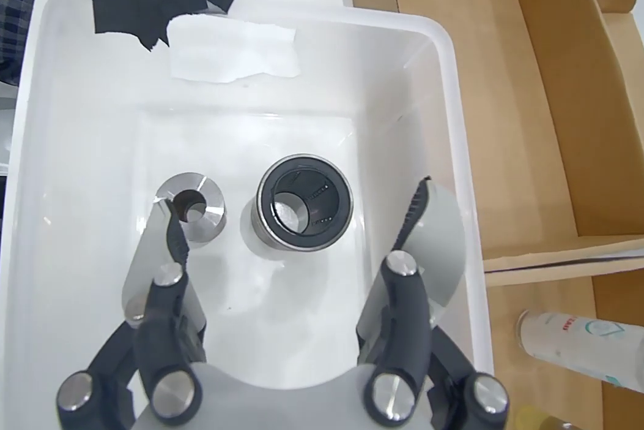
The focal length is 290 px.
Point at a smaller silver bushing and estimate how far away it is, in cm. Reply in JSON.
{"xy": [199, 199], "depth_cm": 16.5}
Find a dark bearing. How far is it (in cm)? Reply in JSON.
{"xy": [302, 209], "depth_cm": 20.3}
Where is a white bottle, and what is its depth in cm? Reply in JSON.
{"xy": [547, 339], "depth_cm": 20.3}
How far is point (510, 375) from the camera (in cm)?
22.3
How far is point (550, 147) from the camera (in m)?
0.269
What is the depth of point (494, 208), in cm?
24.6
